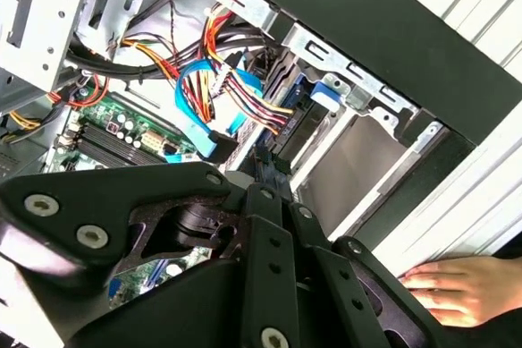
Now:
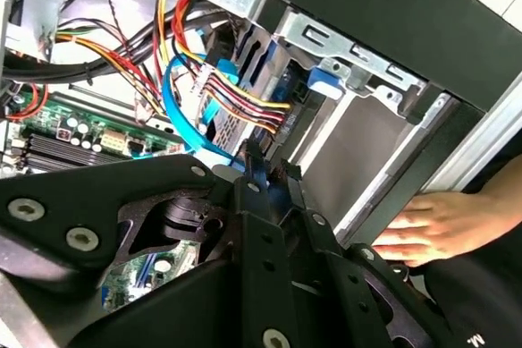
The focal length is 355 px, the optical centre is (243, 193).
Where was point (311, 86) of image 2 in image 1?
[312, 96]
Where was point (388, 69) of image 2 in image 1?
[381, 89]
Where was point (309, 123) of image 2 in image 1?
[311, 133]
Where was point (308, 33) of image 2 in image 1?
[311, 47]
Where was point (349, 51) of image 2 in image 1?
[346, 68]
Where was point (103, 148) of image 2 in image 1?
[142, 145]
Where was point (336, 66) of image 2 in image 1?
[337, 83]
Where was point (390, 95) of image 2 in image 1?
[386, 117]
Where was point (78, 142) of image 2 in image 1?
[122, 136]
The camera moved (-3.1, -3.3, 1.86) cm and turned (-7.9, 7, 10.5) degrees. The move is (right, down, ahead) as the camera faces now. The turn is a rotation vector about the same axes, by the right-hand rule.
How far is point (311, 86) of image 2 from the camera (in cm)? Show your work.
In image 1: (312, 96)
Lens distortion: small
With the camera's turn undone = (312, 96) rotated by (7.9, -7, -10.5) degrees = (246, 35)
Parallax in x = 246 - 311 = -65 px
Pixels from centre = 246 - 243 = 3 px
Depth = (focal length × move right - pixels from centre × move ahead) / parallax = (355 × (-3.1) - 3 × 1.86) / (-65) = (-1100.5 - 5.58) / (-65) = -1106.08 / (-65) = 17.0 cm
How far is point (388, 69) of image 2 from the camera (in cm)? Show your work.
In image 1: (381, 89)
Lens distortion: small
With the camera's turn undone = (381, 89) rotated by (7.9, -7, -10.5) degrees = (314, 18)
Parallax in x = 314 - 388 = -74 px
Pixels from centre = 314 - 243 = 71 px
Depth = (focal length × move right - pixels from centre × move ahead) / parallax = (355 × (-3.1) - 71 × 1.86) / (-74) = (-1100.5 - 132.06) / (-74) = -1232.56 / (-74) = 16.7 cm
